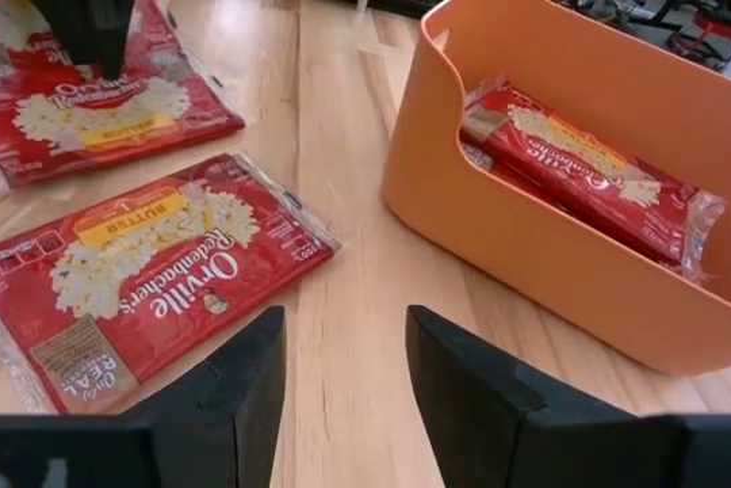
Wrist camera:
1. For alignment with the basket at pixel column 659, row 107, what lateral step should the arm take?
The arm's lateral step to align the jaws with the basket at pixel column 659, row 107 is 24.4 centimetres to the right.
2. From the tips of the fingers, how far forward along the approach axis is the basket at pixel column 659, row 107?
The axial distance from the jaws to the basket at pixel column 659, row 107 is 23.9 centimetres.
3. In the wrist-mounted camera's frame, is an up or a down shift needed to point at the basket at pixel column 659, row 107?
To face the basket at pixel column 659, row 107 head-on, the arm should shift in its camera frame up.
